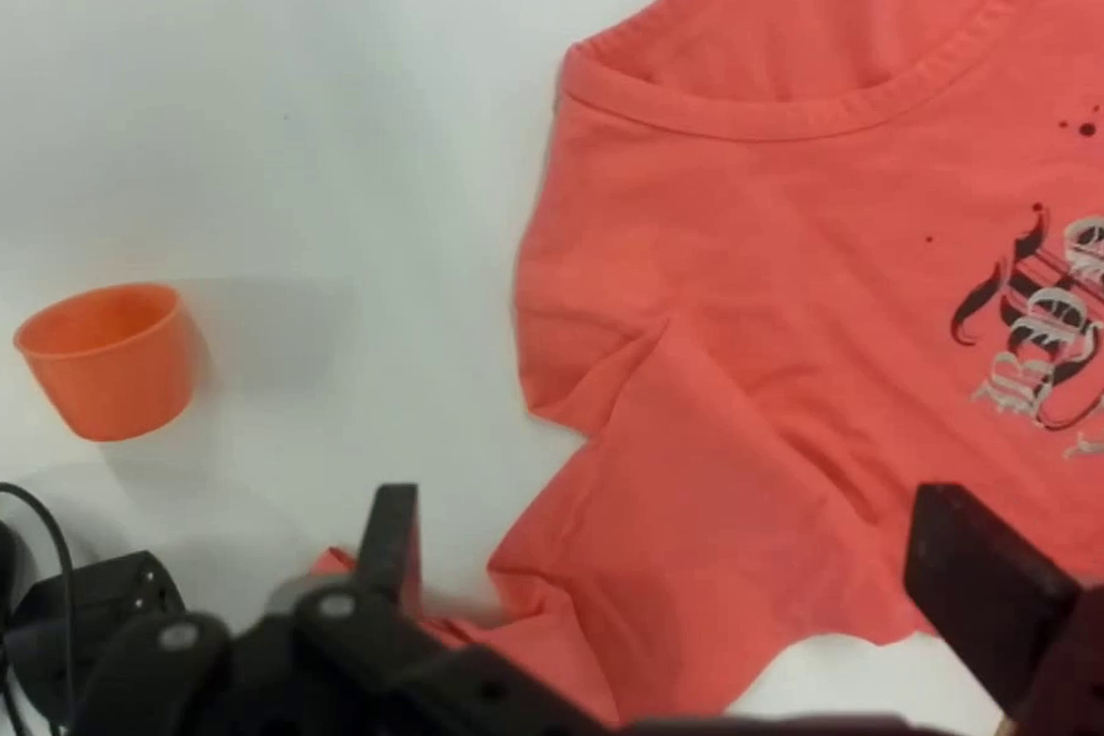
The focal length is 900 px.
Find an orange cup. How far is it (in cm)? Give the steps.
Position in the image: (111, 381)
Opposite edges: (44, 392), (193, 329)
Size in pixels = √((193 − 44)² + (392 − 329)²) = 162 px
Physical size ≈ 5.4 cm
Depth = focal length × physical size ÷ size in pixels = 900 × 5.4 ÷ 162 = 30.0 cm
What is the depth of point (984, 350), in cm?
33.5
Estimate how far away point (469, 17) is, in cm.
31.1
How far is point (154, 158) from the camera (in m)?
0.332
